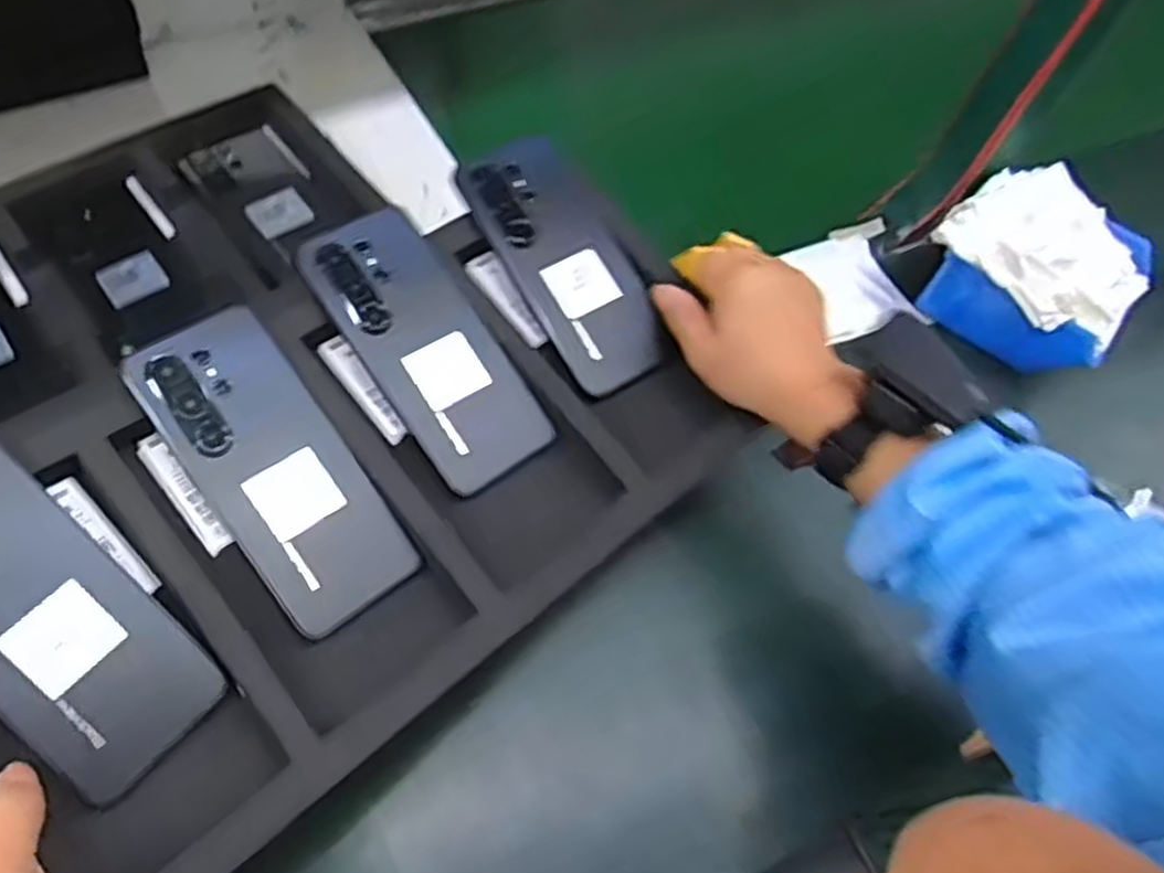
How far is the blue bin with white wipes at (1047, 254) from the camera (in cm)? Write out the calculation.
Edge pixels: (950, 211), (1122, 326)
Actual span parallel to the image plane ≈ 15.9 cm
Span in pixels = √((1122 - 950)² + (326 - 211)²) = 207 px
Focal length ≈ 850 px
Depth = focal length · actual span / span in pixels = 850 · 15.9 / 207 = 65.3 cm
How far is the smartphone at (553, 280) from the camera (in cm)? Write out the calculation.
Edge pixels: (496, 149), (642, 377)
Actual span parallel to the image plane ≈ 16.9 cm
Span in pixels = √((642 - 496)² + (377 - 149)²) = 271 px
Depth = focal length · actual span / span in pixels = 850 · 16.9 / 271 = 53.0 cm
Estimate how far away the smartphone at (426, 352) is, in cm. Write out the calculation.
Edge pixels: (340, 226), (510, 471)
Actual span parallel to the image plane ≈ 17.1 cm
Span in pixels = √((510 - 340)² + (471 - 226)²) = 298 px
Depth = focal length · actual span / span in pixels = 850 · 17.1 / 298 = 48.8 cm
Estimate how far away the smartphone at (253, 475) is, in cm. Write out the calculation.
Edge pixels: (178, 332), (369, 606)
Actual span parallel to the image plane ≈ 17.0 cm
Span in pixels = √((369 - 178)² + (606 - 332)²) = 334 px
Depth = focal length · actual span / span in pixels = 850 · 17.0 / 334 = 43.3 cm
